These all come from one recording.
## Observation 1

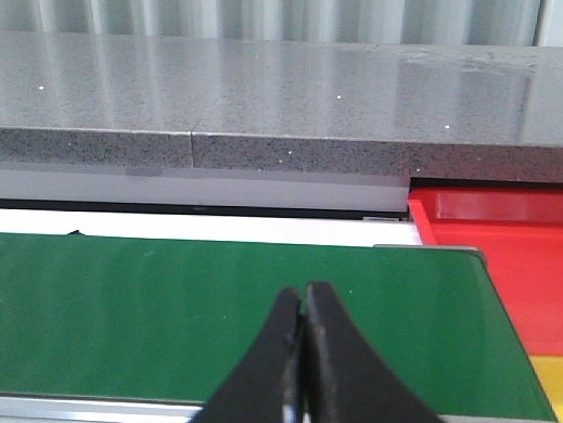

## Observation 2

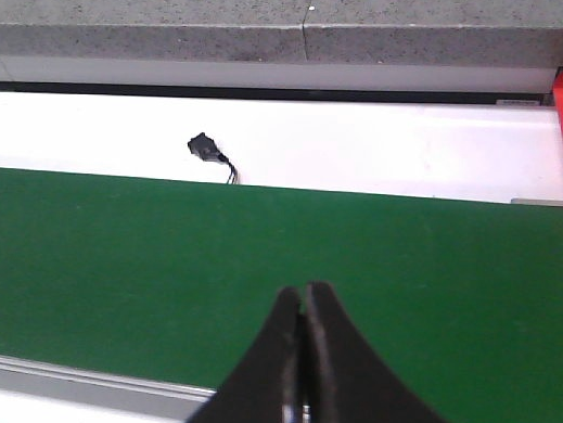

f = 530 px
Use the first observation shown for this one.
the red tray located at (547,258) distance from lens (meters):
0.495
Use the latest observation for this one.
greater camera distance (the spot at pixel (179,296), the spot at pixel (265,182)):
spot at pixel (265,182)
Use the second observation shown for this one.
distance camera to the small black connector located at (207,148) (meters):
0.510
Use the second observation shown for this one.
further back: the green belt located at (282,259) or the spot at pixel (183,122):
spot at pixel (183,122)
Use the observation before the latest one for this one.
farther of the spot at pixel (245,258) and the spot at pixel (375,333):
spot at pixel (245,258)
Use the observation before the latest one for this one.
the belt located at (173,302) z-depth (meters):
0.328
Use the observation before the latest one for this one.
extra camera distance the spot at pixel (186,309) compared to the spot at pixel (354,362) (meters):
0.239
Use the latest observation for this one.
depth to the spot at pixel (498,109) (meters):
0.499
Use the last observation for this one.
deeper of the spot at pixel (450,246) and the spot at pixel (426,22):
spot at pixel (426,22)
